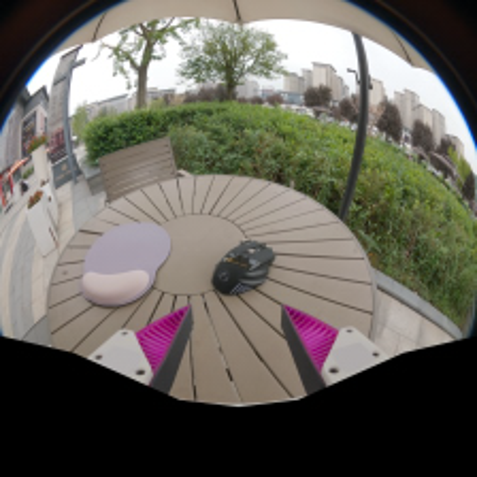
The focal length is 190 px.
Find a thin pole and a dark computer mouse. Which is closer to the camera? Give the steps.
Thin pole: pixel (360, 141), depth ~ 61.1 cm
Dark computer mouse: pixel (245, 267), depth ~ 30.7 cm
Compare the depths: 30.7 < 61.1
Closer to the camera: dark computer mouse
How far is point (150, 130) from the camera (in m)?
2.75
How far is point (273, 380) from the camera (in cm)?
19.3
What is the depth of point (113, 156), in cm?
84.5
